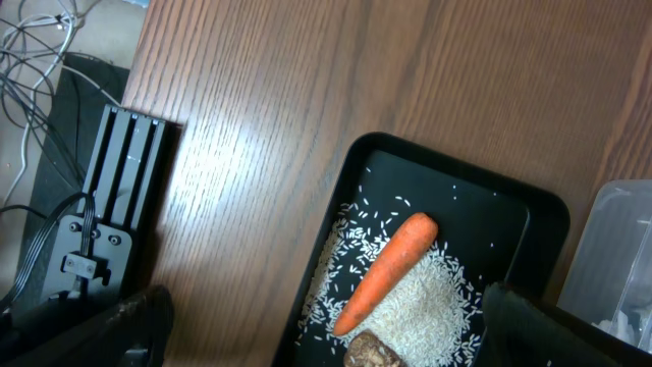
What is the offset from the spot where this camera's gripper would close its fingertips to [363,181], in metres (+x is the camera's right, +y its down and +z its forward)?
(0.032, -0.036, 0.208)

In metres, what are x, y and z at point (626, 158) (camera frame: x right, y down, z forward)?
(0.269, -0.023, 0.296)

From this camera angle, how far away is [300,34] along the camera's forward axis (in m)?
0.30

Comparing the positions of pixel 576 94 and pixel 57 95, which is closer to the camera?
pixel 576 94

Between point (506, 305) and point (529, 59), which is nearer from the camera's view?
point (506, 305)

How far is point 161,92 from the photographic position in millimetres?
311

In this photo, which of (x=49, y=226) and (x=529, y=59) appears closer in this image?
(x=49, y=226)

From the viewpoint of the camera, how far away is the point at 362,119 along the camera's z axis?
0.31 metres

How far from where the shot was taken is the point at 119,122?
296mm

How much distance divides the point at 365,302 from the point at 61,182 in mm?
1279

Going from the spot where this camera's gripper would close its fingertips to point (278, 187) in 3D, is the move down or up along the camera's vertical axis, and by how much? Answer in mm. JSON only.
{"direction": "up", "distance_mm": 31}

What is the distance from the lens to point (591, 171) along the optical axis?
0.30m

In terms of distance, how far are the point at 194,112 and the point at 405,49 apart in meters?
0.21

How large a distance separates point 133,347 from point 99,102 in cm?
131.0

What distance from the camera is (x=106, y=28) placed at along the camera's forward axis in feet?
3.62

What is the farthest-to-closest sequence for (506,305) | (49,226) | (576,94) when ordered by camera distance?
(576,94) > (49,226) > (506,305)

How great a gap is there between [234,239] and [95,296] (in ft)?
0.42

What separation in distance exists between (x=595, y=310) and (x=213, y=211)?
0.34 m

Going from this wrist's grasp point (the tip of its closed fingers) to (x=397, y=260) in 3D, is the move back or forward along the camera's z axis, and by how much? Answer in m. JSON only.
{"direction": "forward", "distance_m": 0.187}

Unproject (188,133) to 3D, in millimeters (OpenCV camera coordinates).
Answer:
(-132, -48, 312)

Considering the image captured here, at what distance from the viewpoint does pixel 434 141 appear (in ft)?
0.99

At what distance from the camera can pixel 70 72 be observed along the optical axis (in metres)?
1.12

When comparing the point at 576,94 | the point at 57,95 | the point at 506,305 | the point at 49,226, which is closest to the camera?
the point at 506,305

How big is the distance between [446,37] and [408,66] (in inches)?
1.73

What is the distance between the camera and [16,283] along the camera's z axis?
0.27 m

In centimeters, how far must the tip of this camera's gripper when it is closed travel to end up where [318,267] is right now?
21.8

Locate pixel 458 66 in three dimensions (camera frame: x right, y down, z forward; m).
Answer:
(0.119, -0.107, 0.300)
